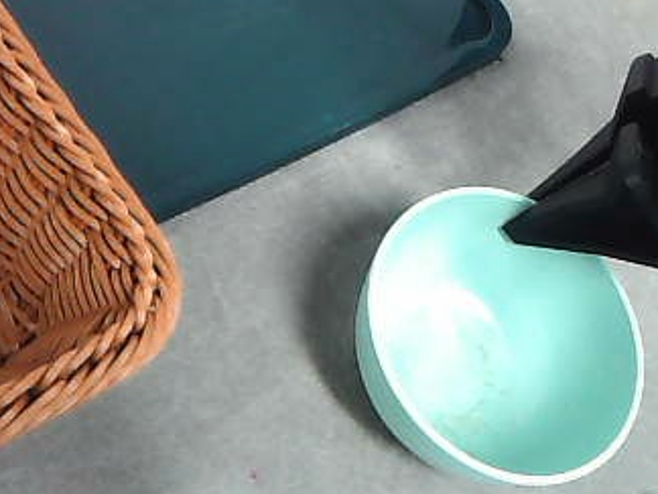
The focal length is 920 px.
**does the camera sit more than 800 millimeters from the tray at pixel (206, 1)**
Nope

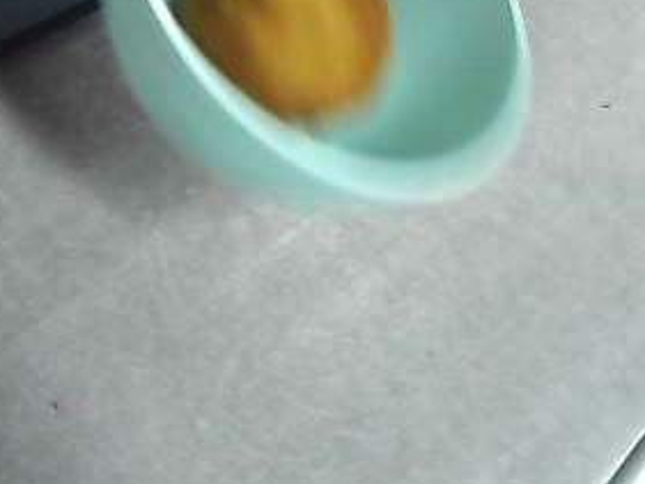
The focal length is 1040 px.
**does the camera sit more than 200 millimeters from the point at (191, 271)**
Yep

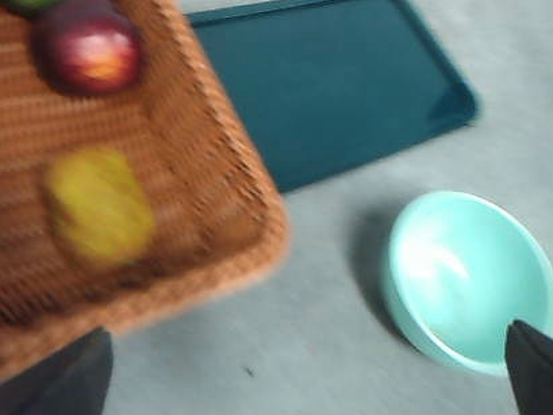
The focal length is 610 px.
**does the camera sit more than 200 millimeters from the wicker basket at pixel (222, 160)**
Yep

